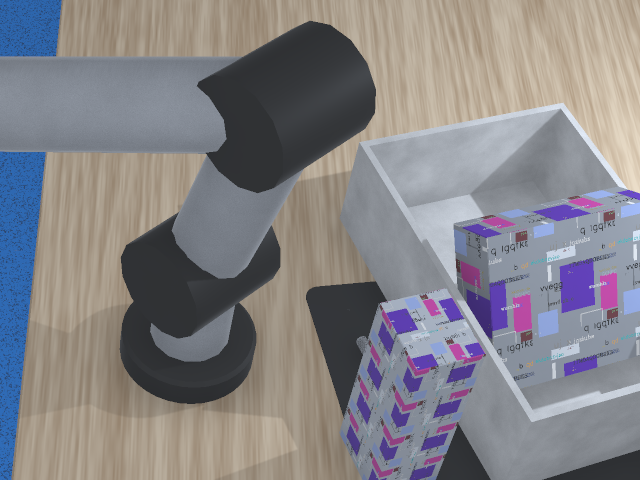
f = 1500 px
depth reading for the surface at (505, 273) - 1.47 meters
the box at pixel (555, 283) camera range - 1.50 meters
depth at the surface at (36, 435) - 1.43 meters
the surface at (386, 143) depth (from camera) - 1.61 meters
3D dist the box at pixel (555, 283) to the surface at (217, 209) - 0.39 meters
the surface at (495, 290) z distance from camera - 1.47 meters
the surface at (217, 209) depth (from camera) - 1.29 meters
